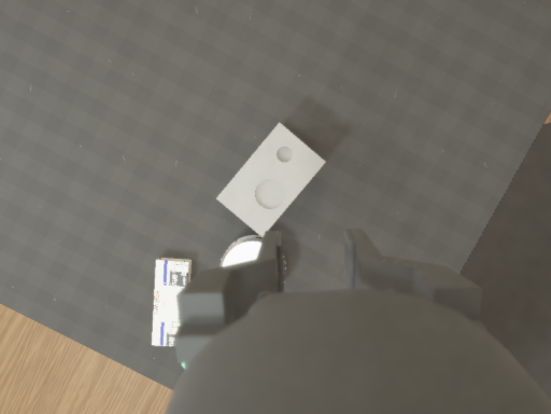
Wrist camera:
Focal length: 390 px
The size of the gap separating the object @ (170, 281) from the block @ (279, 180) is 3.7 inches.
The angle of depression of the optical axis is 86 deg.
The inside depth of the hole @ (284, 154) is 0.2 inches.
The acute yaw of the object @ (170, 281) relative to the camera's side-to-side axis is 86 deg.
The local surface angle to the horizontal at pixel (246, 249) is 0 deg.
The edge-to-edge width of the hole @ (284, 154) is 0.7 inches.
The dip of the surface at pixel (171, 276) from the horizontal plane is 0 deg.
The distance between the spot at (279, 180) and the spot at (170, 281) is 7.9 inches.
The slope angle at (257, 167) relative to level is 0 deg.
